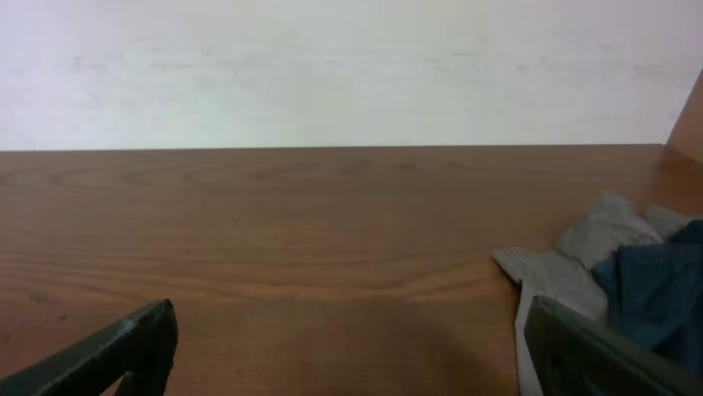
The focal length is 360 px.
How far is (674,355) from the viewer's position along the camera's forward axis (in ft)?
0.80

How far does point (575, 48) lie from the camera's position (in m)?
0.51

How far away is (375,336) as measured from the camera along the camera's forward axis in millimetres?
286

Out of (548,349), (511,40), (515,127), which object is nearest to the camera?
(548,349)

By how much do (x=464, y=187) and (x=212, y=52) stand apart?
16.37 inches

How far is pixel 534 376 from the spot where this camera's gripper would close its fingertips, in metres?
0.23

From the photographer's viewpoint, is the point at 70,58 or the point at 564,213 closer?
the point at 564,213

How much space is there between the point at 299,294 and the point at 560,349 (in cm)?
26.7

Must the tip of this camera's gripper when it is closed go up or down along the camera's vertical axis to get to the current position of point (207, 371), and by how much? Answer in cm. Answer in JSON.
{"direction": "down", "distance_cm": 9.4}

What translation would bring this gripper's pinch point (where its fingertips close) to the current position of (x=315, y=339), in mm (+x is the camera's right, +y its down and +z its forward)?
(-26, 79, 188)

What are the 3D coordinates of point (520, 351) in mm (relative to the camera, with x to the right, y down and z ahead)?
(131, 118, 269)

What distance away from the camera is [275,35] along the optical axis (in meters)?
0.52

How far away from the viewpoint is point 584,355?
73 mm

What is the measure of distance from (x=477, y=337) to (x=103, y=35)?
0.63m

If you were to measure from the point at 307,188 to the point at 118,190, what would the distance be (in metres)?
0.26

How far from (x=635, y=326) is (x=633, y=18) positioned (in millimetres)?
455

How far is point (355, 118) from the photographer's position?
1.882ft

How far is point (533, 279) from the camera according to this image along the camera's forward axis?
312 millimetres

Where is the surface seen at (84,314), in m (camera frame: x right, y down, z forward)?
(-0.229, 0.102, 0.305)

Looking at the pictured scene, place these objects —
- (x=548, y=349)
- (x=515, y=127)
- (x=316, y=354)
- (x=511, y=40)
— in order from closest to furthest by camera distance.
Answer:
(x=548, y=349) < (x=316, y=354) < (x=511, y=40) < (x=515, y=127)

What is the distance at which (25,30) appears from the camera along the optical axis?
1.716ft

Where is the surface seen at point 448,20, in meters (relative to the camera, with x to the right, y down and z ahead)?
(0.141, -0.248, 0.499)

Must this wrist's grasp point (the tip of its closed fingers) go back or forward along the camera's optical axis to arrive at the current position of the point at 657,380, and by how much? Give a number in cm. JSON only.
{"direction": "back", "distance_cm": 3.8}

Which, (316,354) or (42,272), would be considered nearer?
(316,354)

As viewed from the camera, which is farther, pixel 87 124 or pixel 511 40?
pixel 87 124

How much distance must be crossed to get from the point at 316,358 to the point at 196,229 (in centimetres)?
22.3

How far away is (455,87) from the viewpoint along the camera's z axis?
21.46 inches
